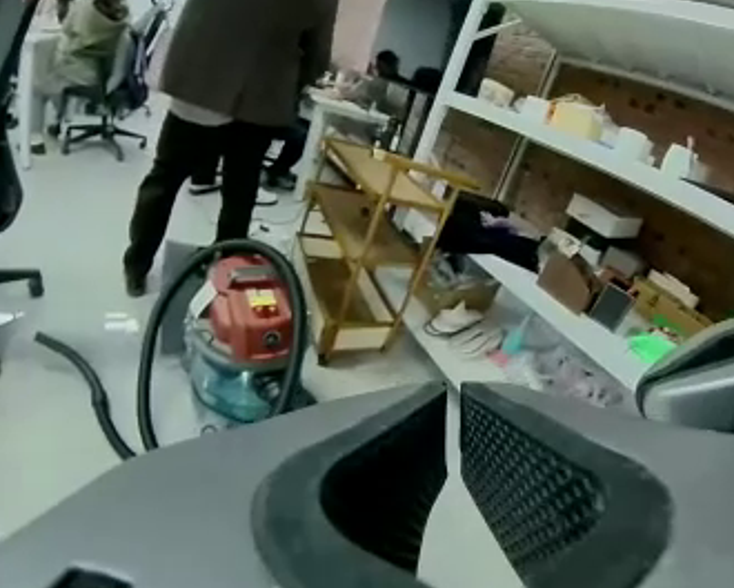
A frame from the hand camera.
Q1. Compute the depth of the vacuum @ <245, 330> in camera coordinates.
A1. 31.1 in

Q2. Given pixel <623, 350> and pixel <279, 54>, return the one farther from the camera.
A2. Pixel <279, 54>

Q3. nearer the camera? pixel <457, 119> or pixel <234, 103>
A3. Pixel <234, 103>

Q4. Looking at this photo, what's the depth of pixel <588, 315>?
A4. 31.1 in

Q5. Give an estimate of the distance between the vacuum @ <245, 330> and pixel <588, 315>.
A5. 33.8 in

